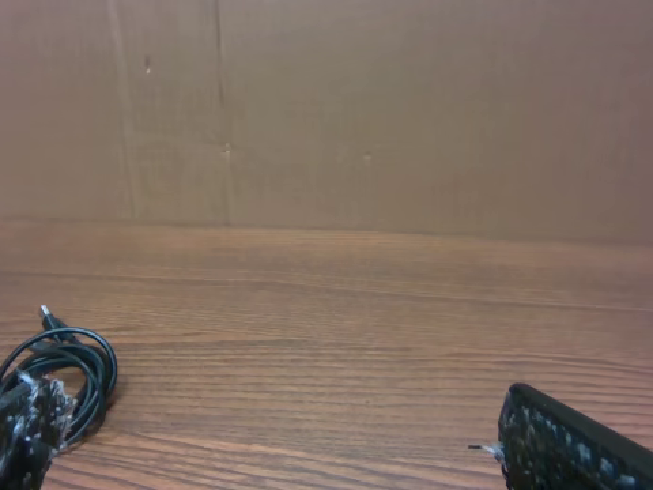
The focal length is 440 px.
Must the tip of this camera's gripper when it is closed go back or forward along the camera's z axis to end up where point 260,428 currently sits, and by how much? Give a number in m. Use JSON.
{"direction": "forward", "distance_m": 0.223}

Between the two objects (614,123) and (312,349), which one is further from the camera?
(614,123)

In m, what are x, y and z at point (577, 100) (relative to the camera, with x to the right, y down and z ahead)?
(0.304, -0.177, 0.562)

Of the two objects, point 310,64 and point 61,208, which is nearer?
point 310,64

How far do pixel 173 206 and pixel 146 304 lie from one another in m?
0.223

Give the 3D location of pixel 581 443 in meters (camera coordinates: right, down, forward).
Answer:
(0.041, 0.032, 0.074)

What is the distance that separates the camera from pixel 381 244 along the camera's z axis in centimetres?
60.2

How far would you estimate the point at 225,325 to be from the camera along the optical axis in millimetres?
426

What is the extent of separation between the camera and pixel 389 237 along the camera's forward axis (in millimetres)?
626

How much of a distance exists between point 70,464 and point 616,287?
1.831ft

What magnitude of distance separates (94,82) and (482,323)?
0.567m

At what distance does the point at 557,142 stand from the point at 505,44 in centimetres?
14.1

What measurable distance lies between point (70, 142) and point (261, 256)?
0.334 m

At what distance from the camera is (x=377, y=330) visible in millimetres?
429

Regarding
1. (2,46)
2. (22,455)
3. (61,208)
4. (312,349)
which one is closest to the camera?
(22,455)

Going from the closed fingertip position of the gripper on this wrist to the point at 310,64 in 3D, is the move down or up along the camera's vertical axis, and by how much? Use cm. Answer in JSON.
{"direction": "up", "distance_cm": 26.2}

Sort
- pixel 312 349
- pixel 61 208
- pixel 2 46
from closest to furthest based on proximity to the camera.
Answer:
pixel 312 349
pixel 2 46
pixel 61 208

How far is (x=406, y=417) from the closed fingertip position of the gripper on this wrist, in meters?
0.266

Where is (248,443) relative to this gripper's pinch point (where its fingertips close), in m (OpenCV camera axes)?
(-0.046, 0.104, 0.210)

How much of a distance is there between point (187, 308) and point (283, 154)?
25.9 cm

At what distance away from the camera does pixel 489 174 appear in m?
0.604

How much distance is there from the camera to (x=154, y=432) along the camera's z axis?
12.13 inches

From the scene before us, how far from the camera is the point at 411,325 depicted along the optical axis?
0.438 metres

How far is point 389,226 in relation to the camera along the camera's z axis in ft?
2.098

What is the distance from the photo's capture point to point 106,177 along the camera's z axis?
62.5 centimetres

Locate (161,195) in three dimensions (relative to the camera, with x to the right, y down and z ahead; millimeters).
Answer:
(-245, -73, 633)

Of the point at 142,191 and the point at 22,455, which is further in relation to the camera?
the point at 142,191
